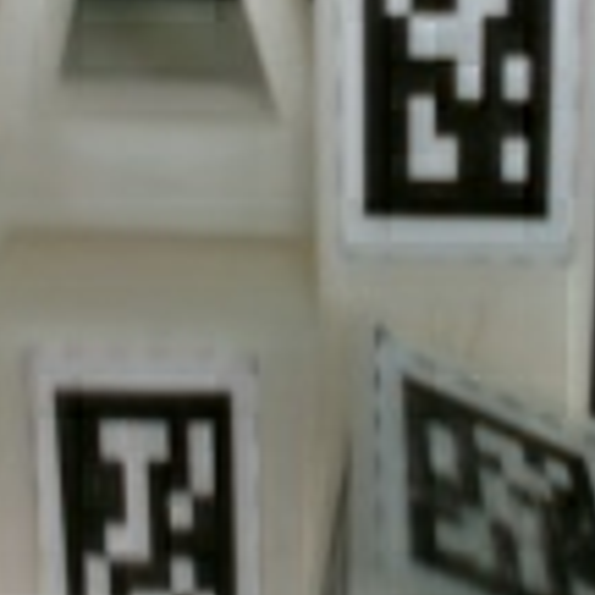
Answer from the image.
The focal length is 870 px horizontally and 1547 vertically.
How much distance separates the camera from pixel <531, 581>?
7.8 centimeters
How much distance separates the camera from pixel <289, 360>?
10.5 centimeters
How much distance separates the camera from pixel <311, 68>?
10.7 centimeters
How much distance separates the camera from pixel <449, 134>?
9.7 centimeters
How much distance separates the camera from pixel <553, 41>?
9.3 centimeters
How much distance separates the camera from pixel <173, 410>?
10.8 centimeters
